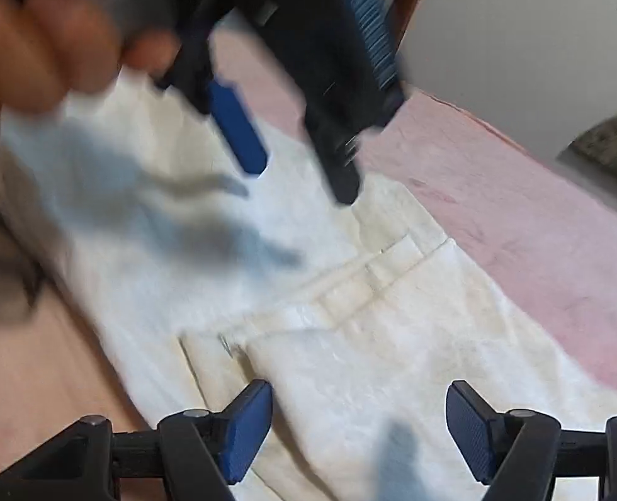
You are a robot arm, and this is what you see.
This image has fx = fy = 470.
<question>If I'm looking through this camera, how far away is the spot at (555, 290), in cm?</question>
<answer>35 cm</answer>
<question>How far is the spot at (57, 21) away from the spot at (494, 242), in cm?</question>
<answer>36 cm</answer>
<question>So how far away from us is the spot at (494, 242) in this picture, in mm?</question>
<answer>380 mm</answer>
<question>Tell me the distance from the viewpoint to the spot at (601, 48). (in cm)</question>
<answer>120 cm</answer>
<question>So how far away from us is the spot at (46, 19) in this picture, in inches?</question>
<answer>5 in</answer>
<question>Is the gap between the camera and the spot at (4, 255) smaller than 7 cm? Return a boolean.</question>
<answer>false</answer>
